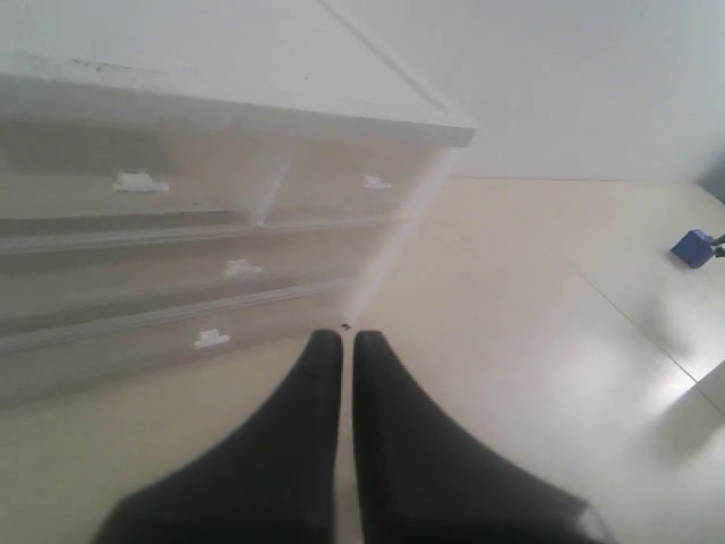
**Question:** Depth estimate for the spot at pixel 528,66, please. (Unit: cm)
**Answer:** about 76.9 centimeters

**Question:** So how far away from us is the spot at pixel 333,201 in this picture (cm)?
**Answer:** about 39.5 centimeters

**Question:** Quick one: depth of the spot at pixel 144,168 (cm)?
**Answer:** about 28.7 centimeters

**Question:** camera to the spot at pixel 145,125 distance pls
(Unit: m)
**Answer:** about 0.266 meters

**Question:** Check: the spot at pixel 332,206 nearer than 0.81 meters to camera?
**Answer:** yes

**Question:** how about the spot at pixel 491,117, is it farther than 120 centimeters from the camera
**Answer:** no

